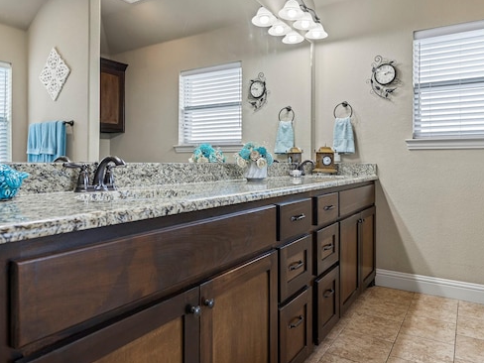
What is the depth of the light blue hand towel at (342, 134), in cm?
292.0
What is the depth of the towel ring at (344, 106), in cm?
299.0
